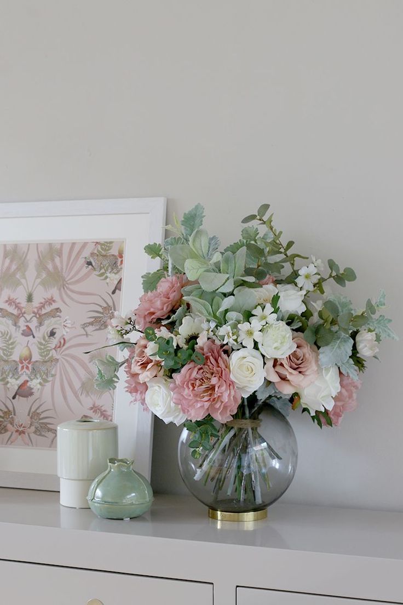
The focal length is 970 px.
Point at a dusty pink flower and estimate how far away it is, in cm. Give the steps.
Position in the image: (206, 387)
Endpoints: (203, 417), (209, 340)
Apparent size = sqrt((209 - 203)**2 + (417 - 340)**2) = 77 px
Actual size ~ 12.2 cm
Distance = focal length * actual size / apparent size = 970 * 12.2 / 77 = 153.7 cm
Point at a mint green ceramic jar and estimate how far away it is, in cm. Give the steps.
Position in the image: (120, 492)
Endpoints: (87, 498), (150, 486)
Apparent size = sqrt((150 - 87)**2 + (498 - 486)**2) = 64 px
Actual size ~ 10.6 cm
Distance = focal length * actual size / apparent size = 970 * 10.6 / 64 = 160.7 cm
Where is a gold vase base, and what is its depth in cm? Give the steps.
Position in the image: (237, 515)
Endpoints: (208, 515), (266, 515)
Apparent size = 266 - 208 = 58 px
Actual size ~ 9.6 cm
Distance = focal length * actual size / apparent size = 970 * 9.6 / 58 = 160.6 cm
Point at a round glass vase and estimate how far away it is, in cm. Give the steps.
Position in the image: (241, 466)
Endpoints: (192, 494), (293, 434)
Apparent size = sqrt((293 - 192)**2 + (494 - 434)**2) = 117 px
Actual size ~ 19.4 cm
Distance = focal length * actual size / apparent size = 970 * 19.4 / 117 = 160.8 cm
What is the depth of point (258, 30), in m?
1.823
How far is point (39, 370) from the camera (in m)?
1.883
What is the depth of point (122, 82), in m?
1.906
